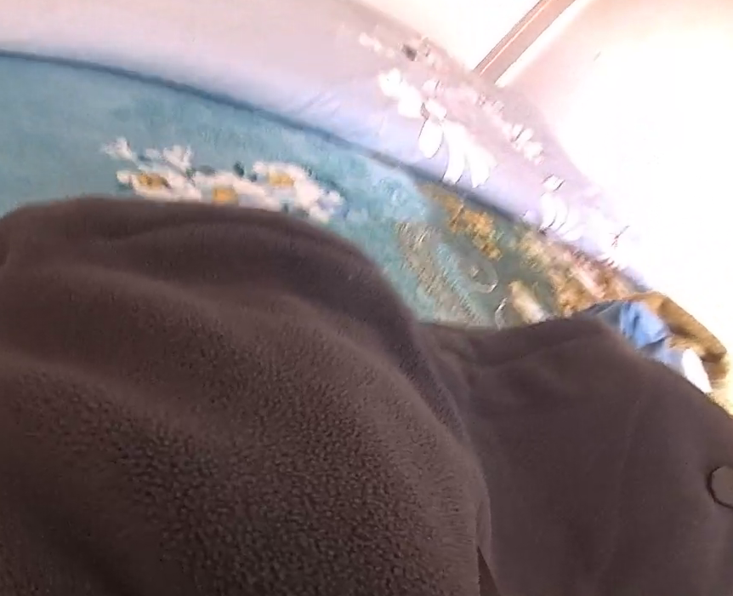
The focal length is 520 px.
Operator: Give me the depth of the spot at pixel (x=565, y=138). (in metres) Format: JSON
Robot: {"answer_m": 2.769}
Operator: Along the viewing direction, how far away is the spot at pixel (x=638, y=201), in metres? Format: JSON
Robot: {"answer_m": 2.341}
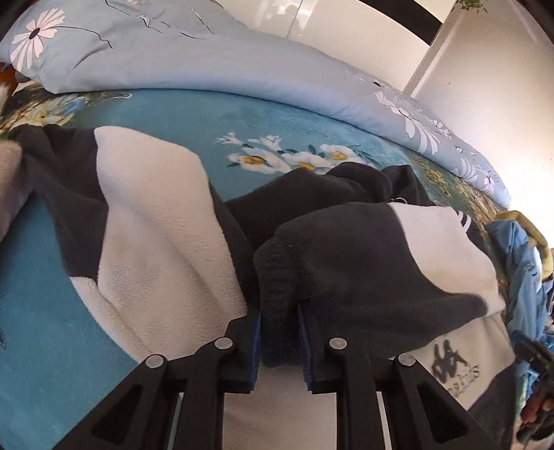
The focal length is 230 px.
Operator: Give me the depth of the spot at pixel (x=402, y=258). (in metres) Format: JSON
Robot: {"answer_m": 0.153}
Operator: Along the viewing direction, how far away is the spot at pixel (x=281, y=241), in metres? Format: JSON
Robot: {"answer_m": 0.117}
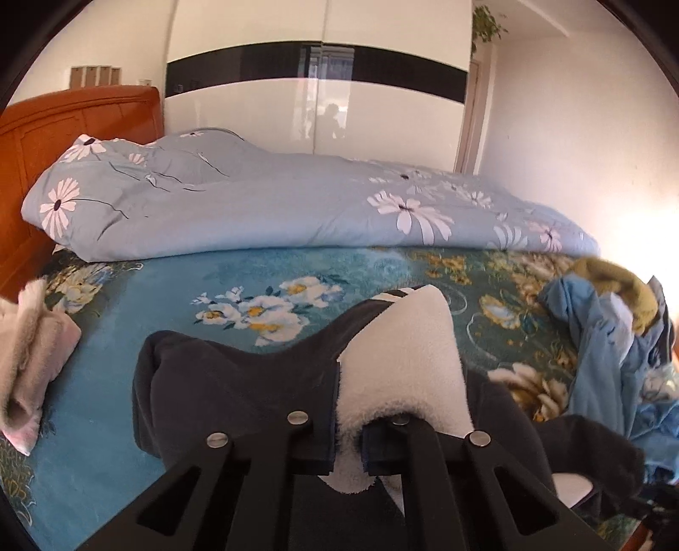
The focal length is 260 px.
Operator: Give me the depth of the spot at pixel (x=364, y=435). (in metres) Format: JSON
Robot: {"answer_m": 0.079}
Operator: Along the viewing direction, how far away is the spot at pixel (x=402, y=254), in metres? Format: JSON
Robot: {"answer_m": 0.512}
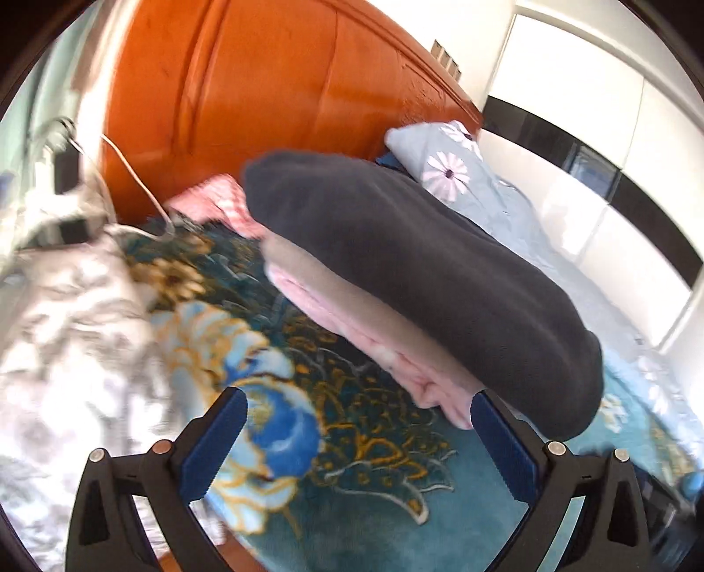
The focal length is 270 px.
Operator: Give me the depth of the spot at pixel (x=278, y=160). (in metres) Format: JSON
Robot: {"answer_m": 0.234}
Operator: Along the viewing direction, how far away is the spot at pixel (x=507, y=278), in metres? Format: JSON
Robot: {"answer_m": 0.237}
